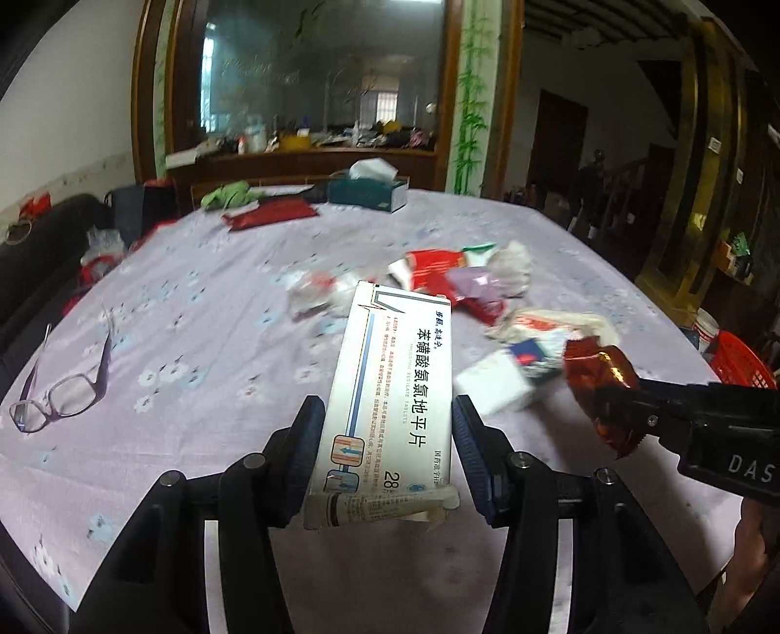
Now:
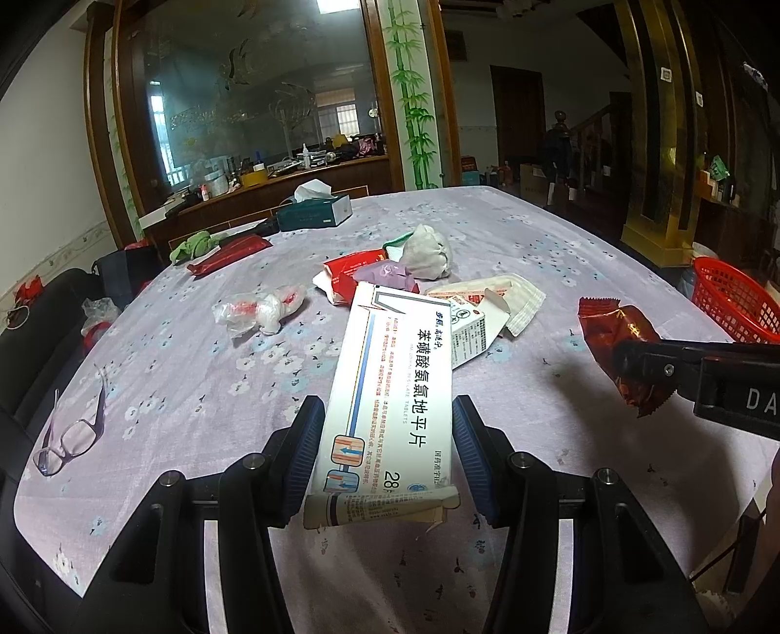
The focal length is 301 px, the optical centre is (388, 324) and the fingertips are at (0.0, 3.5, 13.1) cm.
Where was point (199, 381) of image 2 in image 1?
[248, 356]
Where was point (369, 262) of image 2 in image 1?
[452, 264]
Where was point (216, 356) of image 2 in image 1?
[269, 329]
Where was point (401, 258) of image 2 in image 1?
[486, 267]
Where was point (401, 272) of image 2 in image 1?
[496, 285]
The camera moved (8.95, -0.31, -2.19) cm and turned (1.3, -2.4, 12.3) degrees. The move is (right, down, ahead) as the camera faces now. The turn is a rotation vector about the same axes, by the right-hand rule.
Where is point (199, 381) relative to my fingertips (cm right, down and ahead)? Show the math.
Same point in image 1: (248, 356)
Lens distortion: too large to triangulate
Estimated depth ≈ 24.5 cm
Right of the camera ≈ -18.3 cm
Down from the camera ≈ 5.5 cm
Offset = (right, down, depth) − fingertips = (-18.3, 5.5, 24.5) − (0.0, 3.5, 13.1) = (-18.3, 2.0, 11.4) cm
Would closing now pinch that exact spot? no
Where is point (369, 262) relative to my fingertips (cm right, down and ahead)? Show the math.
Same point in image 1: (452, 264)
Lens distortion: small
With the camera's turn undone = (452, 264) rotated by (-1.3, 2.4, -12.3) degrees = (451, 257)
Disparity in x = 451 − 369 = 82 px
Pixels from centre = 451 − 388 = 63 px
Depth = (focal length × move right − pixels from centre × move ahead) ÷ disparity = (301 × 8.95 − 63 × (-2.19)) ÷ 82 = (2693.95 − (-137.97)) ÷ 82 = 2831.92 ÷ 82 = 34.5 cm
Right of the camera = (x − centre x) × depth ÷ focal length = (369 − 388) × 34.5 ÷ 301 = -2.2 cm
Down from the camera = (y − centre y) × depth ÷ focal length = (262 − 324) × 34.5 ÷ 301 = -7.1 cm
Offset = (right, down, depth) − fingertips = (-2.2, -7.1, 34.5) − (0.0, 3.5, 13.1) = (-2.2, -10.6, 21.4) cm
Would closing now pinch that exact spot? no
